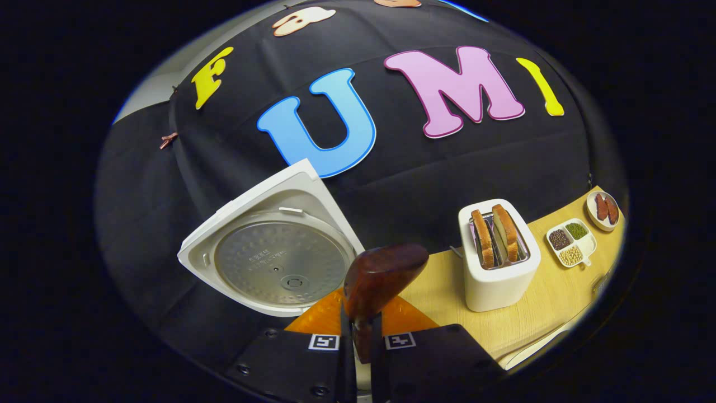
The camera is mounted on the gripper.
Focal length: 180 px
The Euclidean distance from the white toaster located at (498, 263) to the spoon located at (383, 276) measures 10 inches.
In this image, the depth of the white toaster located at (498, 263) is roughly 8 inches.
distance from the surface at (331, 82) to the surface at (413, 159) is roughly 12 inches
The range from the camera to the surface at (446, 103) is 14 inches.
